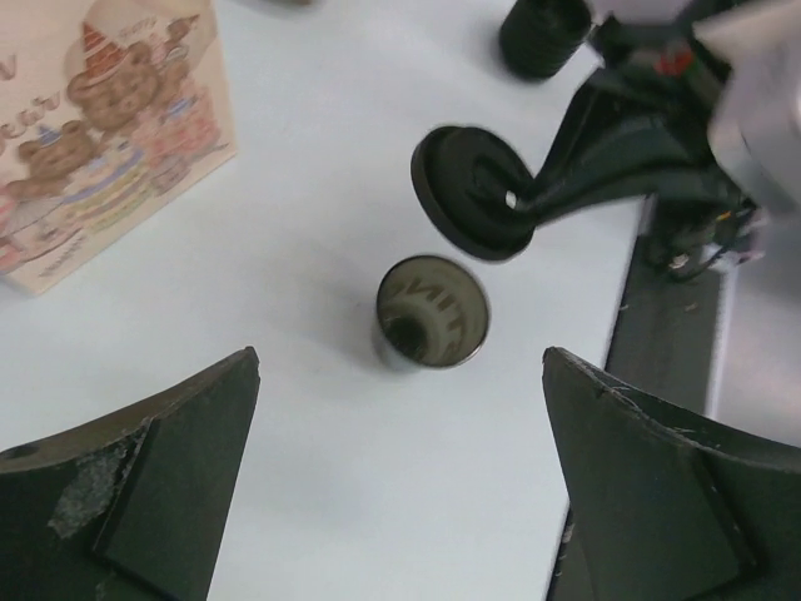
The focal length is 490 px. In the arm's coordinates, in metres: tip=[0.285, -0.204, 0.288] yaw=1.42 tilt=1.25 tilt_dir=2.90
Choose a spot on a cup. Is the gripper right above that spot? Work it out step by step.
Cup: at (432, 307)
Where the gripper would land: (321, 440)
Offset right in the picture ≈ 0.091 m
Offset up in the picture ≈ 0.114 m
Picture right, in the arm's axes = (cos(yaw), sin(yaw)) = (cos(1.42), sin(1.42)) = (0.150, 0.989)
Picture up, in the arm's axes = (-sin(yaw), cos(yaw)) = (-0.989, 0.150)
Move = offset right * picture right + offset up * picture up = 0.091 * (0.150, 0.989) + 0.114 * (-0.989, 0.150) = (-0.099, 0.107) m
Goal = tip + move = (0.285, -0.204) + (-0.099, 0.107) = (0.186, -0.097) m
Length of the move = sqrt((-0.099)^2 + 0.107^2) = 0.146 m
Lined up (within 0.02 m)? 0.146 >= 0.02, so no
